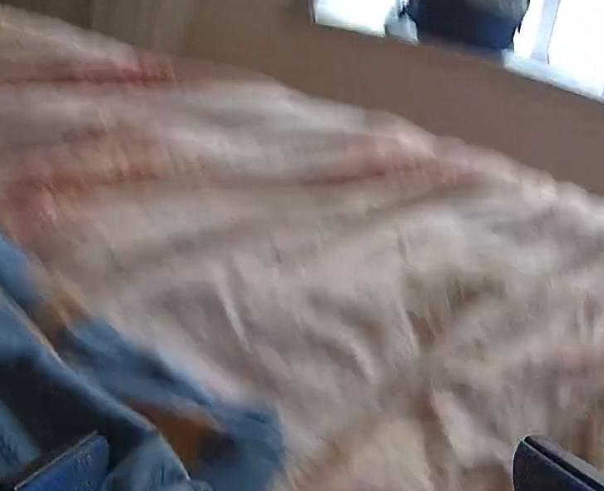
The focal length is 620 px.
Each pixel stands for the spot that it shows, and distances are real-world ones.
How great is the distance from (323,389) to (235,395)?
0.032 metres

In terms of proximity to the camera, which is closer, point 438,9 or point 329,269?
point 329,269

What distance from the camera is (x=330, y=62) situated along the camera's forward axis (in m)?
1.644

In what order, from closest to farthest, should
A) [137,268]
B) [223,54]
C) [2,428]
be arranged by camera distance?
1. [2,428]
2. [137,268]
3. [223,54]

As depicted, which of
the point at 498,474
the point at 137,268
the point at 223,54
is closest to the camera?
the point at 498,474

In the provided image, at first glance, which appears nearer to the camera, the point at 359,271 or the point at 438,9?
the point at 359,271

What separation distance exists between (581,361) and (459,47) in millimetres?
1489

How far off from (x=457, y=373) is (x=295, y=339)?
0.067m

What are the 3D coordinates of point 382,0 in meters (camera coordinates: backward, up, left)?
(-1.820, 0.764, -0.245)

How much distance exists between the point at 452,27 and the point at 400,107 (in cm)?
27.5

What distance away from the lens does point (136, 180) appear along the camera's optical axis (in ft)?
1.144

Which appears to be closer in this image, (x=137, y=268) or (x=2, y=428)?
(x=2, y=428)

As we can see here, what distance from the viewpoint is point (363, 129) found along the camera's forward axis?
0.471m

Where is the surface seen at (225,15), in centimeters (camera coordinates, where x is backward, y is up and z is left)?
(-171.6, 67.0, 22.3)

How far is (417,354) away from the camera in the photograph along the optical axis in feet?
0.823

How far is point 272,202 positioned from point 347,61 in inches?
53.98

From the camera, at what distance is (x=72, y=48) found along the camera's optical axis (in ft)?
1.804

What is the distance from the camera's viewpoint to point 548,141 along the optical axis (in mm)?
1469

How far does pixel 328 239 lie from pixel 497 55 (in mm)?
1501

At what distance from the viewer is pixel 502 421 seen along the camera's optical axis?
21.7 centimetres

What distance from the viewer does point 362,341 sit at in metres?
0.249

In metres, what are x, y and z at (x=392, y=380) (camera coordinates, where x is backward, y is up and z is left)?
(-0.234, -0.052, -0.035)

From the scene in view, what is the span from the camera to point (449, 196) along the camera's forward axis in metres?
0.387
